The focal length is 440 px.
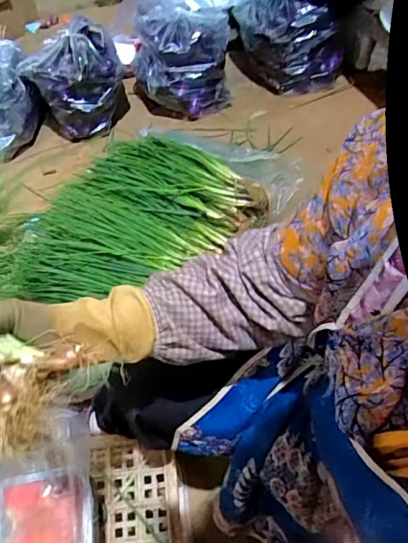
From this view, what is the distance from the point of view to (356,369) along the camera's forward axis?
1.095ft

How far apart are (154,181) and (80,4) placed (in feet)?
5.390

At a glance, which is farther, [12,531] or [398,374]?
[12,531]

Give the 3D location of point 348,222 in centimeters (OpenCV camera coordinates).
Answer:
(10.1, -3.5, 31.9)

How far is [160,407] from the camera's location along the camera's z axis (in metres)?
0.524

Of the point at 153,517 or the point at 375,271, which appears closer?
the point at 375,271

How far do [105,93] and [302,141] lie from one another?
64.1 cm

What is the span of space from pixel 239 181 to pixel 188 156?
156 mm

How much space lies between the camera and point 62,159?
143.9 centimetres

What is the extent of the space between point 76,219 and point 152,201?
17.8 cm

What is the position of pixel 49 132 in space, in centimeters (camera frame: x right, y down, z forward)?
(-54.0, -48.8, 149.6)

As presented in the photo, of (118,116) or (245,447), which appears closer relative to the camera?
(245,447)

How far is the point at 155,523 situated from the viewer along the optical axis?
0.649 m

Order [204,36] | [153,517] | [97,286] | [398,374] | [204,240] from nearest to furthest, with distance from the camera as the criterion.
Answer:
1. [398,374]
2. [153,517]
3. [97,286]
4. [204,240]
5. [204,36]

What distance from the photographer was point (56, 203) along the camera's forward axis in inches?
40.62

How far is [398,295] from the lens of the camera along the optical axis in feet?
0.979

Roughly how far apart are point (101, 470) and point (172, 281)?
1.441 ft

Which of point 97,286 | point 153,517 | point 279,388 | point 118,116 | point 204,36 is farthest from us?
point 118,116

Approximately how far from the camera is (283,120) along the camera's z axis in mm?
1461

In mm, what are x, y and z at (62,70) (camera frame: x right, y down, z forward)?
(-443, -628, 1333)

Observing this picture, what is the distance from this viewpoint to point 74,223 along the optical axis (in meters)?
0.973

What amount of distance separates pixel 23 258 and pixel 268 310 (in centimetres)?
71.5

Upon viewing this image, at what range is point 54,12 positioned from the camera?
2.057 m
